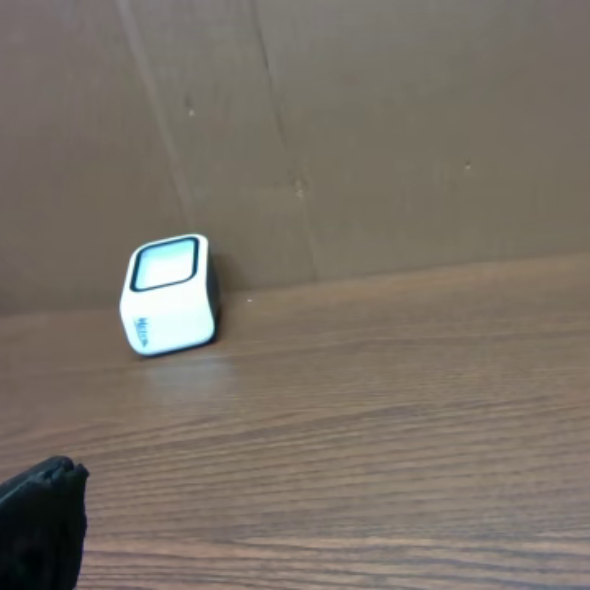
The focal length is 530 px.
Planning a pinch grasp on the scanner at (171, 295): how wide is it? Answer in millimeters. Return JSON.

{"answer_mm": 94}

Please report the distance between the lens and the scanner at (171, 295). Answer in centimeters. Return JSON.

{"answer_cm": 54}

